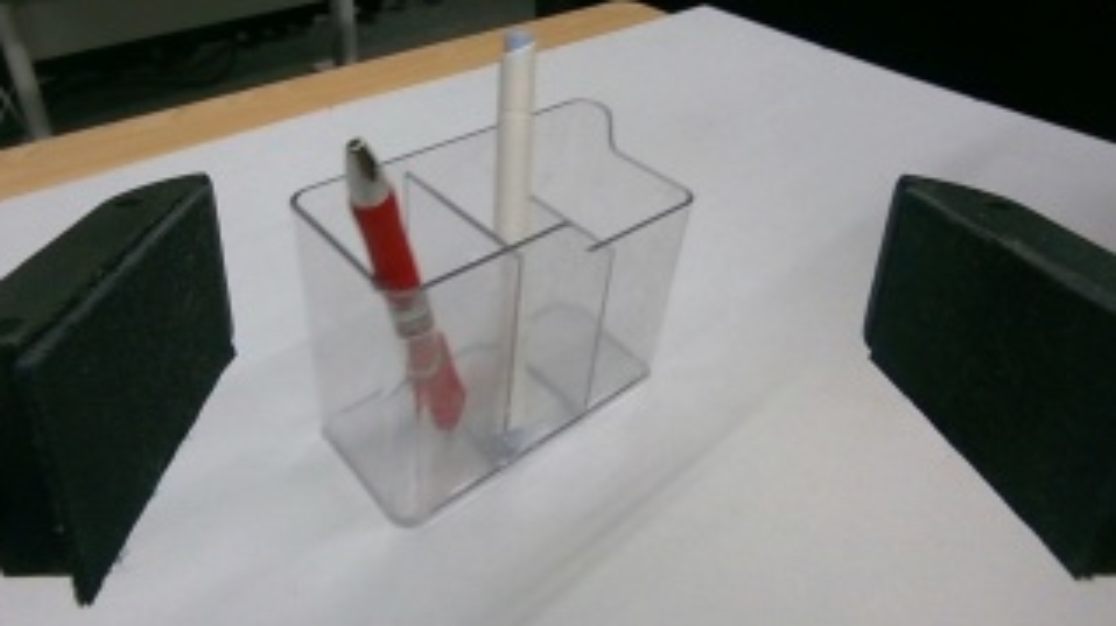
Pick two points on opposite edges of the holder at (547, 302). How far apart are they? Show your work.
Physical size: about 13.3 cm
Edges: (317, 370), (676, 250)
Apparent size = sqrt((676 - 317)^2 + (370 - 250)^2) = 379 px
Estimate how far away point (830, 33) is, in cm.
98.8
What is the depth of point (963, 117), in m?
0.54
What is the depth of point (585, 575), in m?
0.25
